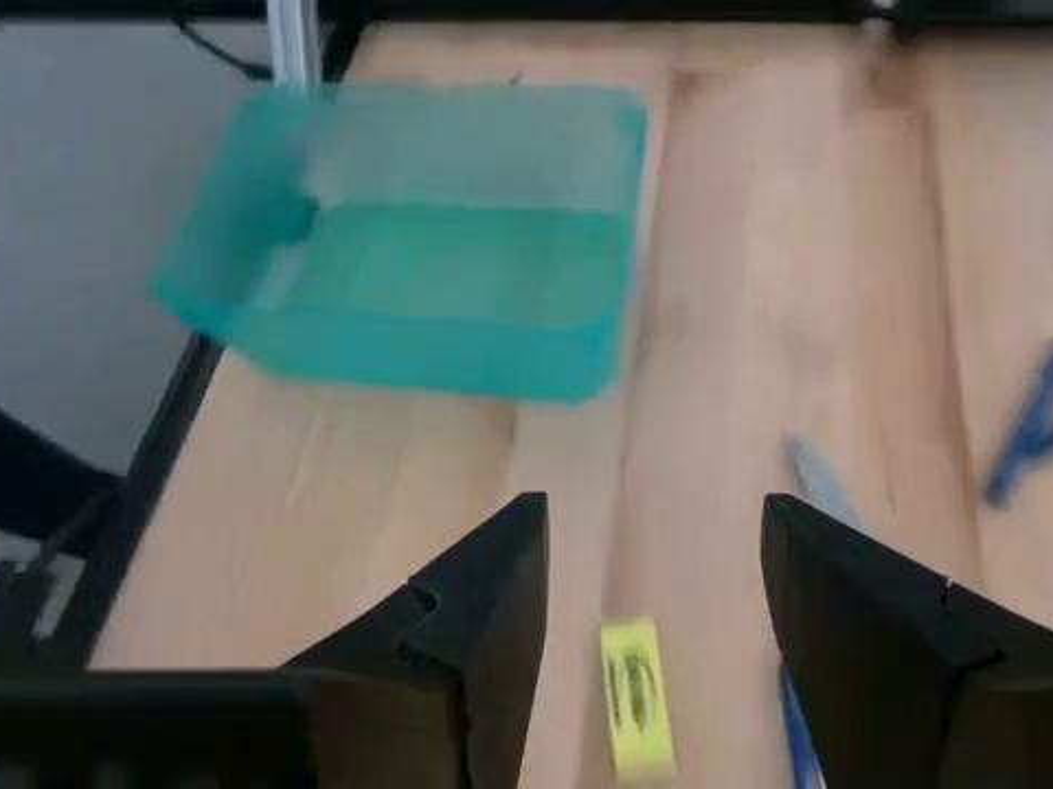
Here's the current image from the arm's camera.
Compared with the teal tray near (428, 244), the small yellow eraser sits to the right in the photo.
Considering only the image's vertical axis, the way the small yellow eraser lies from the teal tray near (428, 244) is down.
